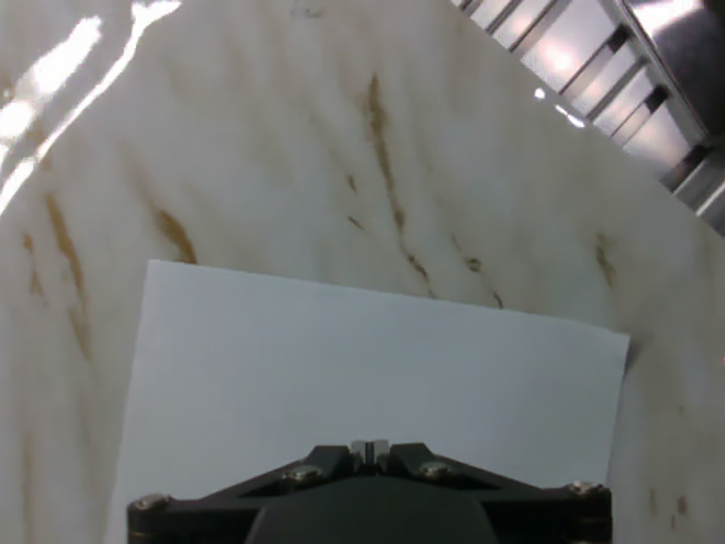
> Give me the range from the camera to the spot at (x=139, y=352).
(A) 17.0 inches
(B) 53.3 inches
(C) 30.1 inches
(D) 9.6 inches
A
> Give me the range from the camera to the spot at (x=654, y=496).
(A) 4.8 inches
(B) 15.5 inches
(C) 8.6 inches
B
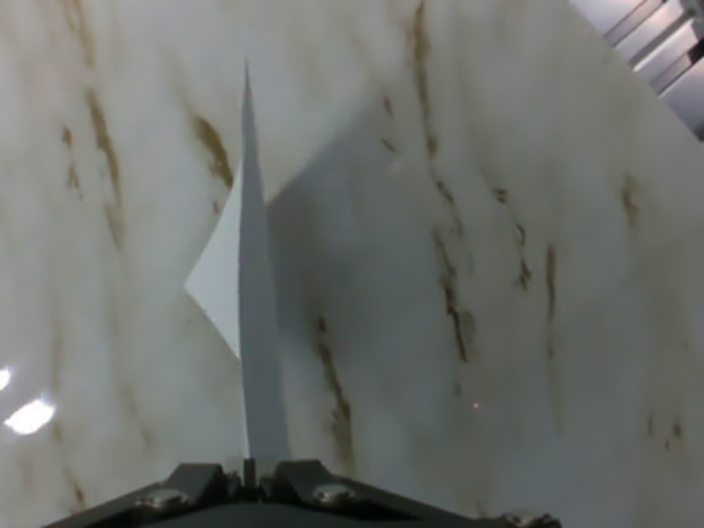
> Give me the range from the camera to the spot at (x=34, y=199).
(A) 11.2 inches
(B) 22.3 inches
B
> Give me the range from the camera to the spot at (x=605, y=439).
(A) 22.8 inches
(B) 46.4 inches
A
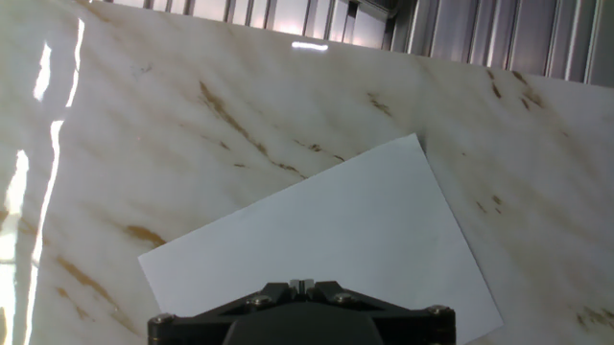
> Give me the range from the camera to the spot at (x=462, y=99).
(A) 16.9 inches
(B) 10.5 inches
A
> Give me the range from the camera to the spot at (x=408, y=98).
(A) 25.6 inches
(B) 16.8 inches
B
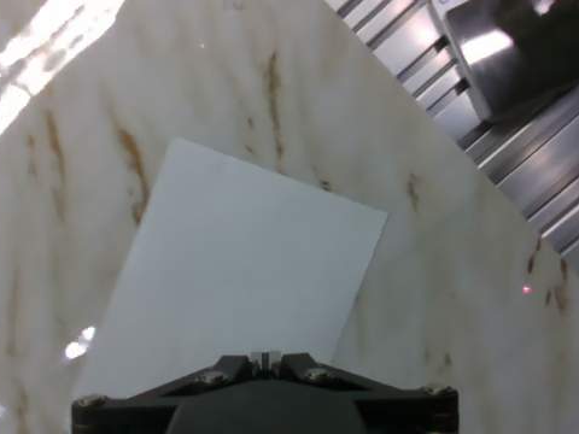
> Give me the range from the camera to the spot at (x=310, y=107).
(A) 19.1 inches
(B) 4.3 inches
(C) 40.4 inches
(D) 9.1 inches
A
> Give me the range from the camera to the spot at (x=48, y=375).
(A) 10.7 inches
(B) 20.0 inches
B
